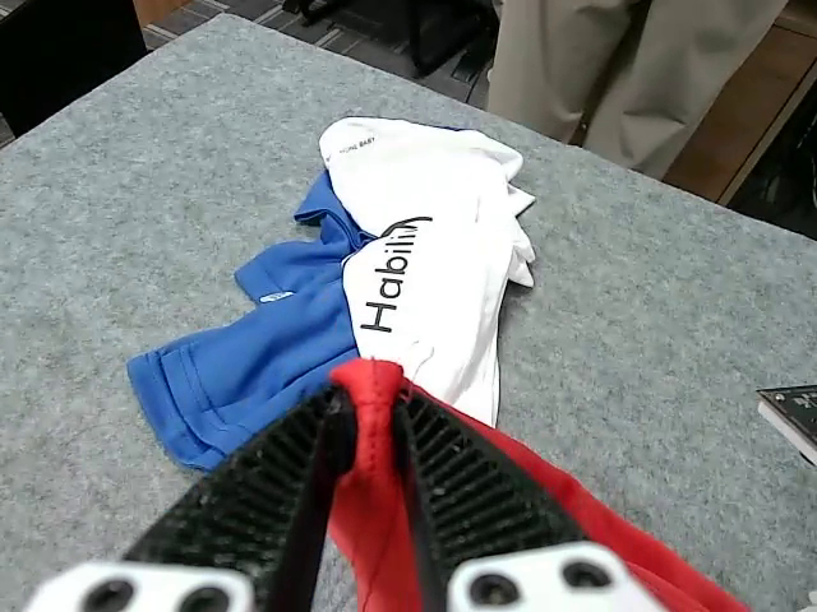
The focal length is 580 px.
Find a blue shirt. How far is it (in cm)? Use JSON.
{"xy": [217, 385], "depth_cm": 33.8}
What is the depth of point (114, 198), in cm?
44.2
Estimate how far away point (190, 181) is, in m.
0.455
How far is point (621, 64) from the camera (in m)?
0.743
